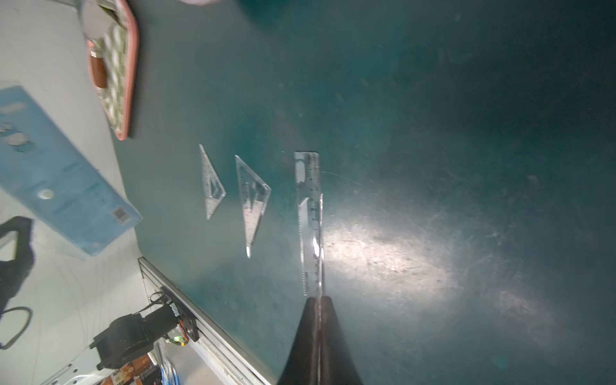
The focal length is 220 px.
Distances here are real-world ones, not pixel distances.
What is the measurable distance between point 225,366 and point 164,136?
45.9 cm

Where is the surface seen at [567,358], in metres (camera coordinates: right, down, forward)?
(0.152, 0.095, 0.129)

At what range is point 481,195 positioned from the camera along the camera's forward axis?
0.140 meters

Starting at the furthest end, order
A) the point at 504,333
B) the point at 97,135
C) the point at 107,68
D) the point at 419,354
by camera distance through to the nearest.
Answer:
the point at 97,135, the point at 107,68, the point at 419,354, the point at 504,333

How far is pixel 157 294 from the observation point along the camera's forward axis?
674 millimetres

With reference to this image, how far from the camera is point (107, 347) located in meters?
0.450

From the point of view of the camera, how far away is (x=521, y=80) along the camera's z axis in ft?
0.391

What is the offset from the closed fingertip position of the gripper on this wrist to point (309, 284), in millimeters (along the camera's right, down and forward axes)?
(-4, 54, 159)

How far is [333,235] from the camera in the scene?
21.7 cm

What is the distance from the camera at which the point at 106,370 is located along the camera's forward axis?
45.2cm

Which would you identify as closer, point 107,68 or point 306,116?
point 306,116

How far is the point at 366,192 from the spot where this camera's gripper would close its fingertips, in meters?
0.113

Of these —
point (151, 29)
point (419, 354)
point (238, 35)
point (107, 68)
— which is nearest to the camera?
point (419, 354)

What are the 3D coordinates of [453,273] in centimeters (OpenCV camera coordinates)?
(10.3, 5.7, 15.8)

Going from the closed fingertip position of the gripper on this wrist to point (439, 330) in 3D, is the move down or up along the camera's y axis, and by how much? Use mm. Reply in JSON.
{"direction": "down", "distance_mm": 54}

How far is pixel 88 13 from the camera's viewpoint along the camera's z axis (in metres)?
0.428

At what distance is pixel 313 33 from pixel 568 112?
0.178m

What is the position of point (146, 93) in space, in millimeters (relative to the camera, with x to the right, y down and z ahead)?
(-341, -183, 442)

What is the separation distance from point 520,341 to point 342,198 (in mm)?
151

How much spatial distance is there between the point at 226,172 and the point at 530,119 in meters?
0.313

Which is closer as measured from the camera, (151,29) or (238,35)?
(238,35)

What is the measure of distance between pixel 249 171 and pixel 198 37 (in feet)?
0.619

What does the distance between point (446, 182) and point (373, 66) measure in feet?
0.314

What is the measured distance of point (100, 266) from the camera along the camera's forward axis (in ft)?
2.216

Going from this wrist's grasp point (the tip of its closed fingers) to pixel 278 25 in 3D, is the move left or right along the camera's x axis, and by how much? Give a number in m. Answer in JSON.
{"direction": "left", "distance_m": 0.034}

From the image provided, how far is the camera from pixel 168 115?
1.296 ft

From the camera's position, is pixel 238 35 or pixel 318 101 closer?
pixel 318 101
